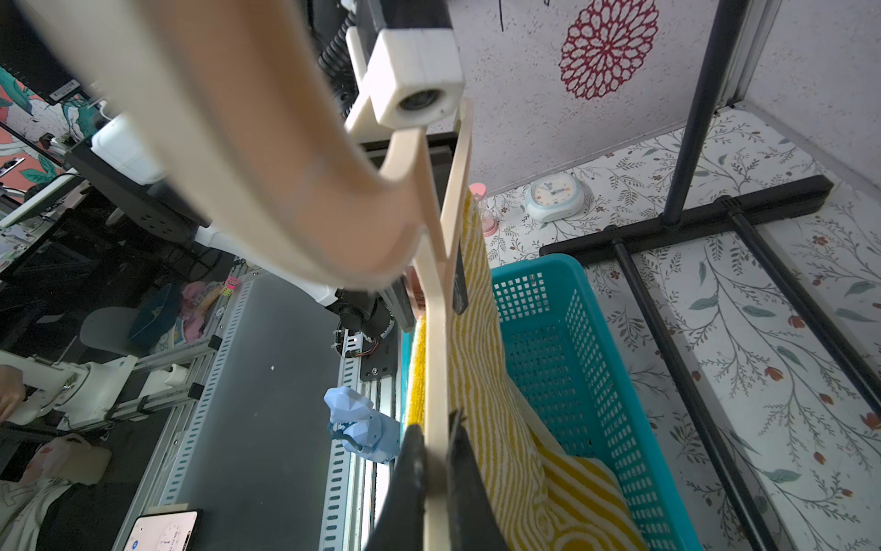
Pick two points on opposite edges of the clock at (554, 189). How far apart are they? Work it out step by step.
True size ≈ 9.5 cm
Edge pixels: (550, 174), (562, 218)
Size in the image = √((562 − 550)² + (218 − 174)²) = 46 px
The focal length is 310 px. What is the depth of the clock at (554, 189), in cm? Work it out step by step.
Depth = focal length × true size / size in the image = 310 × 9.5 / 46 = 64.0 cm
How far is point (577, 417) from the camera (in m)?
0.41
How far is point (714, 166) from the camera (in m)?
0.54
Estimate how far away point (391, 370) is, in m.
0.54
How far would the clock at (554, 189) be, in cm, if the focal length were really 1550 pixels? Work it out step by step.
Depth = focal length × true size / size in the image = 1550 × 9.5 / 46 = 320.1 cm
